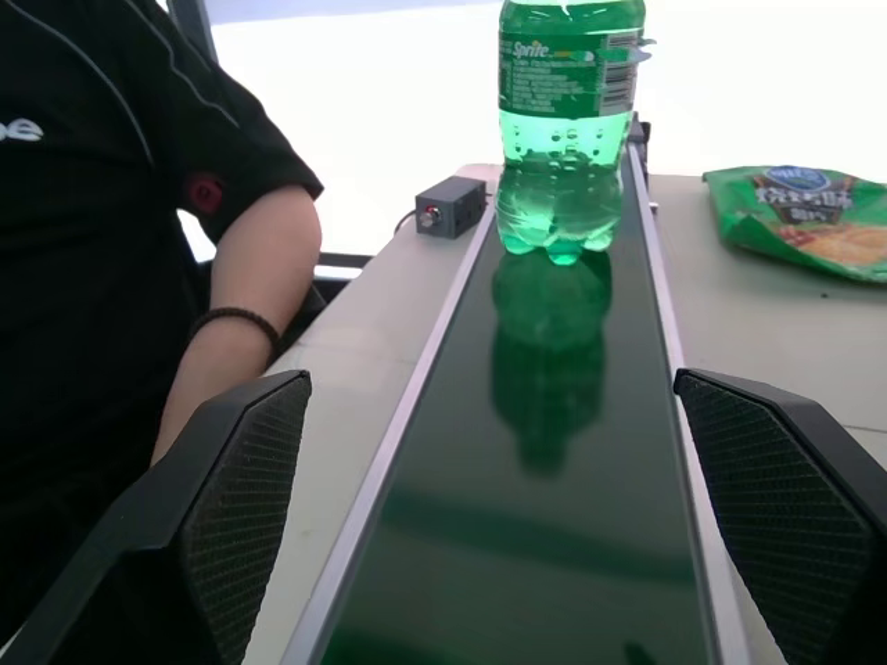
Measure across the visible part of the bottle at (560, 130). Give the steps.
Real size ~ 5.9 cm
Opposite edges: (502, 130), (627, 132)
Size in the image = sqrt((627 - 502)**2 + (132 - 130)**2) = 125 px
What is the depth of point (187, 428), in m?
0.07
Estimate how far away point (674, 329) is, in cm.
21.6
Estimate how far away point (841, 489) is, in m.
0.06
